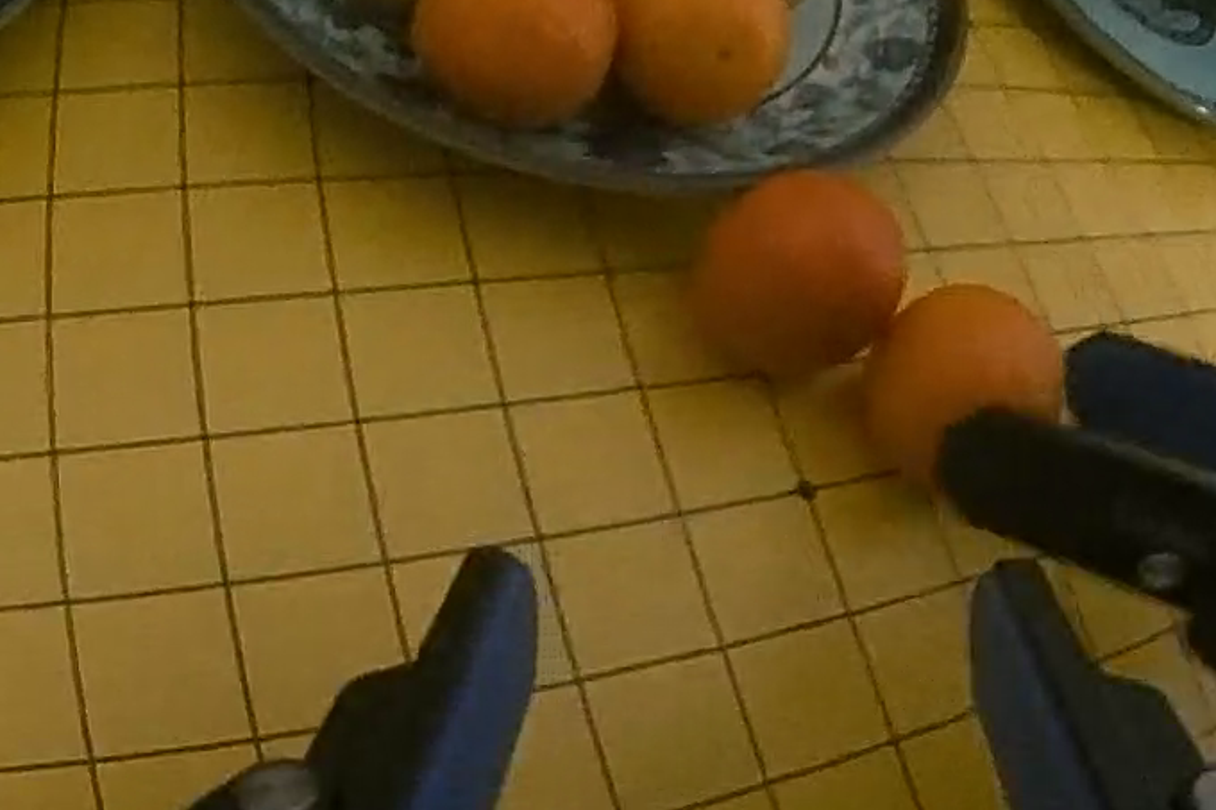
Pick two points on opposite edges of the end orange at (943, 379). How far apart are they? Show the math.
Real span ≈ 3.4 cm
Edges: (868, 418), (1047, 327)
Apparent span = √((1047 - 868)² + (418 - 327)²) = 201 px
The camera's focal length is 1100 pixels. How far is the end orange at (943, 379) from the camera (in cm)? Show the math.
Depth = focal length · real span / apparent span = 1100 · 3.4 / 201 = 18.6 cm
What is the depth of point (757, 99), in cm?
19.8
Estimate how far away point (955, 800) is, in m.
0.164
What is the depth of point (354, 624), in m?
0.143
